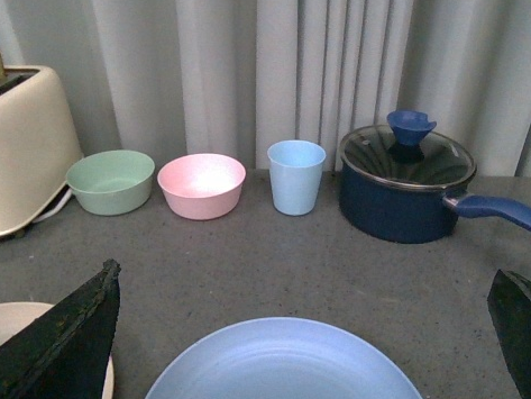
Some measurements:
Prompt: Please report the distance between the fingertips and the pot near (406,175).
Response: about 447 mm

